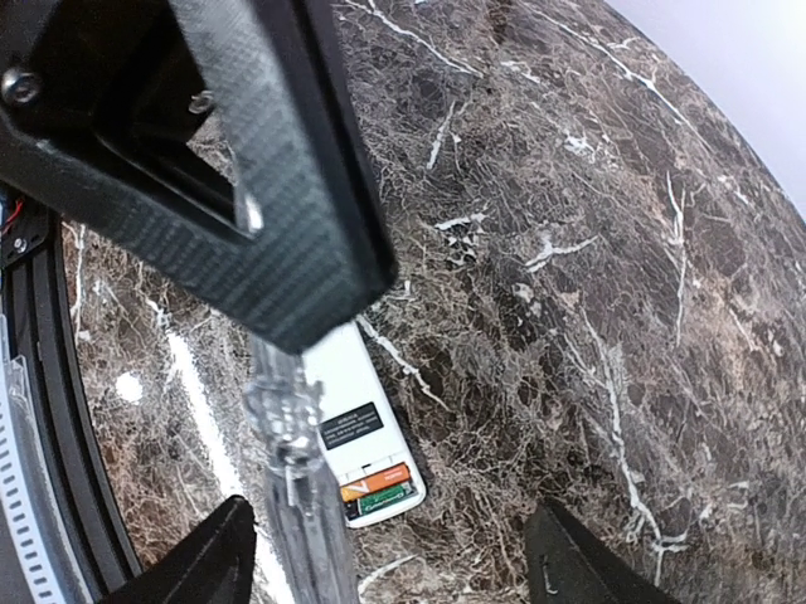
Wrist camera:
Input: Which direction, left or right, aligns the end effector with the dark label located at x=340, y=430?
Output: Left.
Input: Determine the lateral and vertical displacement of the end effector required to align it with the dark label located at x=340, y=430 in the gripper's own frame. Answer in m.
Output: Left: 0.030 m; down: 0.087 m.
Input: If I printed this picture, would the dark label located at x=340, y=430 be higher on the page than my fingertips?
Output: Yes.
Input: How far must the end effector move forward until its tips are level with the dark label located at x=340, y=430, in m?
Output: 0.127 m.
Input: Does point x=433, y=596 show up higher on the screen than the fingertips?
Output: No.
